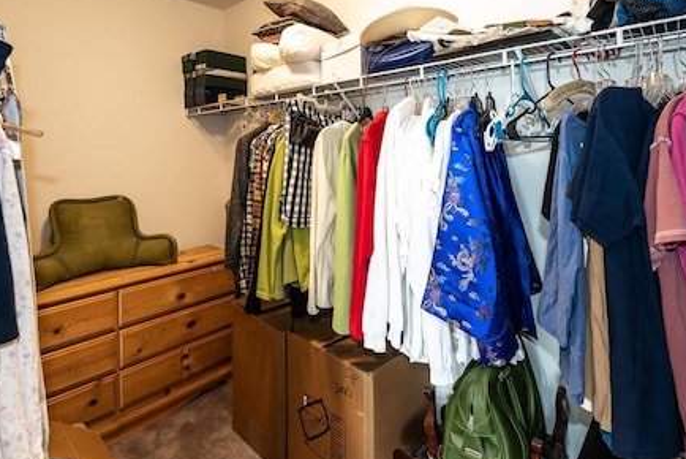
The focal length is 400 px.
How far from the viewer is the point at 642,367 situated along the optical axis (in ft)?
2.75

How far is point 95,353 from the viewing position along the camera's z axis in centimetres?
206

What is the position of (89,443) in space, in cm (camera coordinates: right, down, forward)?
(-93, 78, 151)

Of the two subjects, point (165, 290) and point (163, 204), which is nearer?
point (165, 290)

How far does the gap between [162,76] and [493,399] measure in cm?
270

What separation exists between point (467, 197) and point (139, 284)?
187 centimetres

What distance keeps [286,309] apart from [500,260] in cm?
123

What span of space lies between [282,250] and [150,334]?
1.15 m

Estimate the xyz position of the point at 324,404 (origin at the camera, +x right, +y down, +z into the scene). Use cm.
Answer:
(-7, 68, 160)

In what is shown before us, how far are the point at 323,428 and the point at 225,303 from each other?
1223 mm

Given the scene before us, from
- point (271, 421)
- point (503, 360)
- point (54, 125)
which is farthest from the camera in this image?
point (54, 125)

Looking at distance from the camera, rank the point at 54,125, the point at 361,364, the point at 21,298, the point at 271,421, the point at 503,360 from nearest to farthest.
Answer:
the point at 21,298, the point at 503,360, the point at 361,364, the point at 271,421, the point at 54,125

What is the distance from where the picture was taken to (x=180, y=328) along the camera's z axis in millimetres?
2376

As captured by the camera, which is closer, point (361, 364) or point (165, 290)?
point (361, 364)

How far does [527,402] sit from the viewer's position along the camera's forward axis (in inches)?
53.3

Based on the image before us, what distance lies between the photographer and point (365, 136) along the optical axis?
4.30 ft

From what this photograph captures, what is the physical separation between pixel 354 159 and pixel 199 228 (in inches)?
76.5

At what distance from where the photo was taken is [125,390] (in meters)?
2.18

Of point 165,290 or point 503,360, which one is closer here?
point 503,360

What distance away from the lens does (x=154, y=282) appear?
7.36 feet

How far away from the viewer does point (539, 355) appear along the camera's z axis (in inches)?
61.1

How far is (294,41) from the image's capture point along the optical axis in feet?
5.69

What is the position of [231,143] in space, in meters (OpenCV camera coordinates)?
(-0.86, -0.67, 3.05)
